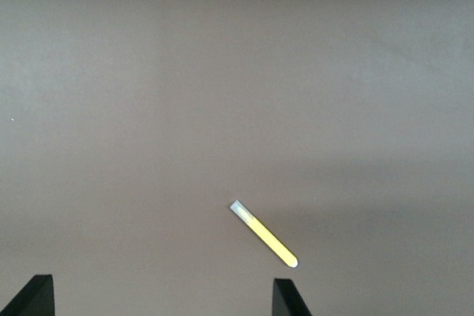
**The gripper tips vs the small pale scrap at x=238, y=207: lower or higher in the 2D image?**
The gripper tips are lower in the 2D image.

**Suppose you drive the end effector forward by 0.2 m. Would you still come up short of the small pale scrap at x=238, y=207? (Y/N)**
Y

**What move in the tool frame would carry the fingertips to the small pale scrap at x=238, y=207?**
In the tool frame, the offset from the fingertips to the small pale scrap at x=238, y=207 is 84 mm to the right, 69 mm down and 371 mm forward.

